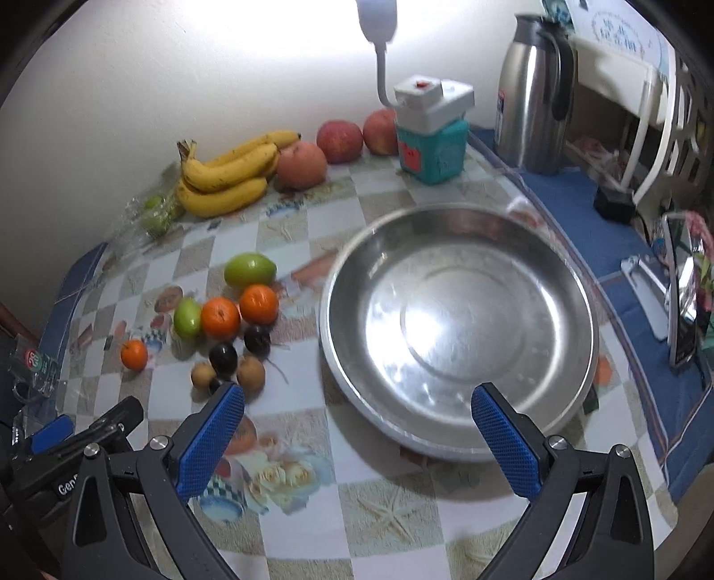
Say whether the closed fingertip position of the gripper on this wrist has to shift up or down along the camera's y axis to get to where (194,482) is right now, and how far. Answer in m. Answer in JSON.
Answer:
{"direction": "down", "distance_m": 0.017}

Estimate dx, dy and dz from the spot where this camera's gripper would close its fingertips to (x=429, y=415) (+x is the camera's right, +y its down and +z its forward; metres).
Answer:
(0.053, 0.043, 0.054)

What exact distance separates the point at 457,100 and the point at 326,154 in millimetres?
214

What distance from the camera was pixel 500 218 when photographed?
239 millimetres

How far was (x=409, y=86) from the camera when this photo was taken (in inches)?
8.58

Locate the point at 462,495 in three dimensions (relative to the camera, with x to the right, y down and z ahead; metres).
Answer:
(0.074, 0.132, 0.147)

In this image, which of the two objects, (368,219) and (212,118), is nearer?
(368,219)

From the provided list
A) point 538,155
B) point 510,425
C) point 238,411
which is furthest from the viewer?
point 538,155

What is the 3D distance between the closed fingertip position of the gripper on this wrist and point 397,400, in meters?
0.077

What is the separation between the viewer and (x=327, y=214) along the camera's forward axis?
1.050ft

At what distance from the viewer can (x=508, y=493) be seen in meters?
0.139

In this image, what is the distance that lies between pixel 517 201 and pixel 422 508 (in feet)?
1.163

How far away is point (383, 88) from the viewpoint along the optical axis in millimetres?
189

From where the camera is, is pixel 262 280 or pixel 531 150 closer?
pixel 262 280

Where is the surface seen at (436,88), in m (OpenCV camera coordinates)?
(0.086, -0.233, 0.215)

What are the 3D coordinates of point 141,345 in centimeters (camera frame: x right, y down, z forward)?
(-24.5, 4.5, 24.0)

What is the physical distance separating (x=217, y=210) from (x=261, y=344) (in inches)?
10.03

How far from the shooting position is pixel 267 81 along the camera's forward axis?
0.328m

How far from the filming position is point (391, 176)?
351mm

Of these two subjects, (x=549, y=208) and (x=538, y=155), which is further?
(x=538, y=155)

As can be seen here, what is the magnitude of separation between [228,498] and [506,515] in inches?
8.39

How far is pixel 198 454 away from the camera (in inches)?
2.58

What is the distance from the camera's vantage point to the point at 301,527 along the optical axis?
0.490ft

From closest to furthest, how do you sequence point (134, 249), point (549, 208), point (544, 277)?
point (544, 277) → point (549, 208) → point (134, 249)

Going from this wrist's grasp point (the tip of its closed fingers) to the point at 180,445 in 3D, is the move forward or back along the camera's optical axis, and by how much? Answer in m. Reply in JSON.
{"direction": "back", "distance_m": 0.066}

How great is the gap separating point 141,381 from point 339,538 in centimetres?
26.4

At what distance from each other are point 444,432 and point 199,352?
236 mm
